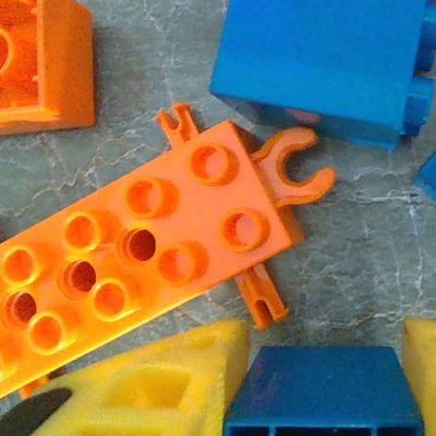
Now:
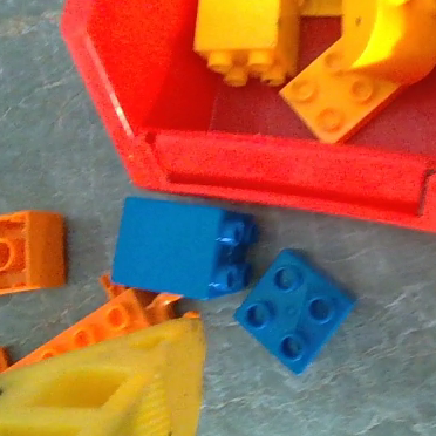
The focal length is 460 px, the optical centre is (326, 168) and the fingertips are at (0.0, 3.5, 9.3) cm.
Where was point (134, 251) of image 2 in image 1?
[259, 38]
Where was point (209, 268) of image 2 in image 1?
[407, 72]
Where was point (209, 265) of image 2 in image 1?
[407, 66]
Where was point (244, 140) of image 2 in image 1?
out of view
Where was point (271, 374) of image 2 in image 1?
out of view
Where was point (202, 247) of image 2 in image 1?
[394, 34]
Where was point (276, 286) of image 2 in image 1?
out of view
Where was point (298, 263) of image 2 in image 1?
out of view
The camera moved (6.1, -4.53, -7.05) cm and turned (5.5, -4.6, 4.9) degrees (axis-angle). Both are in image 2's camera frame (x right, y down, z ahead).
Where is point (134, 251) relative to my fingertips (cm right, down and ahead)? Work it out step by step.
Same point in image 1: (259, 38)
Lens distortion: small
Corrected for the turn = (259, 38) rotated by (-5.5, 4.6, -4.9) degrees = (289, 90)
Disparity in y = 90 - 251 = -161 px
Pixels from centre = 90 - 168 = -78 px
Depth = (focal length · move down - pixels from centre · move ahead) / disparity = (460 · (-4.53) - (-78) · (-7.05)) / (-161) = (-2083.8 - 549.9) / (-161) = -2633.7 / (-161) = 16.4 cm
Right of the camera = (x - centre x) · depth / focal length = (134 - 326) · 16.4 / 460 = -6.8 cm
Down from the camera = (y - centre y) · depth / focal length = (251 - 168) · 16.4 / 460 = 3.0 cm
From the fingertips = (right, down, depth) - fingertips = (-6.8, 3.0, 16.4) - (0.0, 3.5, 9.3) = (-6.8, -0.5, 7.1) cm
If I closed now, would that point be between the fingertips? no
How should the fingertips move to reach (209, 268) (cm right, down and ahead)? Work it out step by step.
Same point in image 1: (407, 72)
Lens distortion: small
Corrected for the turn = (407, 72) rotated by (-5.5, 4.6, -4.9) degrees = (437, 108)
Disparity in x = 437 - 209 = 228 px
Pixels from centre = 437 - 326 = 111 px
Depth = (focal length · move right - pixels from centre · move ahead) / disparity = (460 · 6.1 - 111 · (-7.05)) / 228 = (2806 - (-782.55)) / 228 = 3588.55 / 228 = 15.7 cm
Right of the camera = (x - centre x) · depth / focal length = (209 - 326) · 15.7 / 460 = -4.0 cm
Down from the camera = (y - centre y) · depth / focal length = (268 - 168) · 15.7 / 460 = 3.4 cm
From the fingertips = (right, down, depth) - fingertips = (-4.0, 3.4, 15.7) - (0.0, 3.5, 9.3) = (-4.0, -0.1, 6.4) cm
If I closed now, would that point be between the fingertips? no
